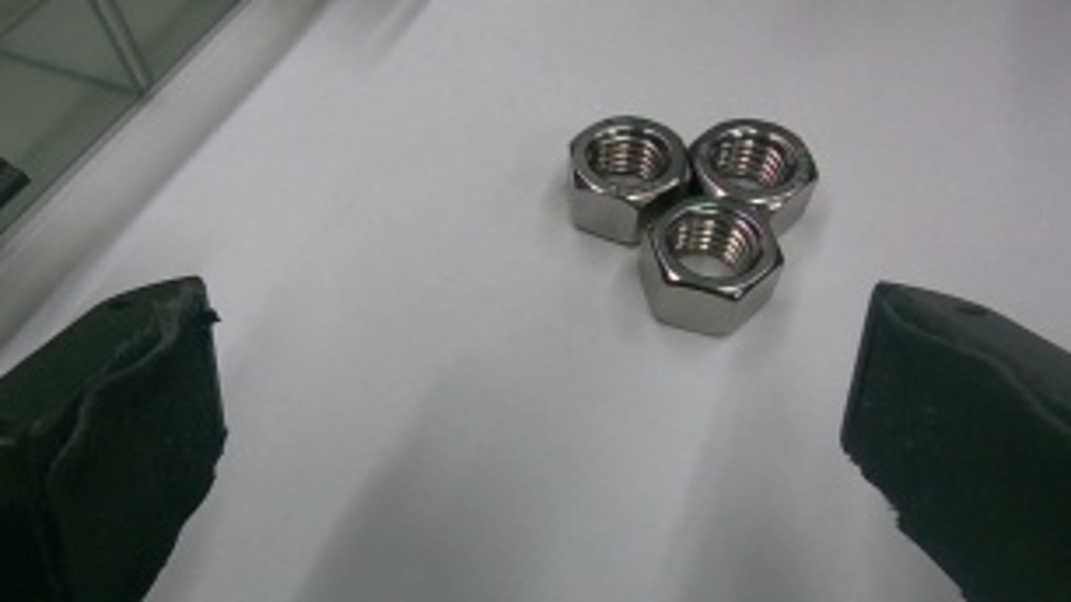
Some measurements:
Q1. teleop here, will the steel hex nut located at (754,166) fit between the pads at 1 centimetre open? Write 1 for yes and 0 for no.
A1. 0

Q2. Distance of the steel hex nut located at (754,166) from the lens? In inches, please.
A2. 5.6 inches.

